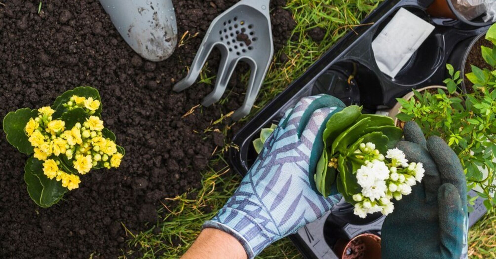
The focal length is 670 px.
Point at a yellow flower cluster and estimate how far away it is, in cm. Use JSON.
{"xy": [72, 143], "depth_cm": 68.4}
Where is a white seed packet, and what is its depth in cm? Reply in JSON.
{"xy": [400, 41], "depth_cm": 88.6}
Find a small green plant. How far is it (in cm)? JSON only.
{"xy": [62, 143], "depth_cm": 68.4}
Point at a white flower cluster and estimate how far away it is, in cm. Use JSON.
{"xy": [383, 179], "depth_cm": 63.8}
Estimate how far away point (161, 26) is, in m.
0.82
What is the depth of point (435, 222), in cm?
71.7
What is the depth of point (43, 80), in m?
0.80
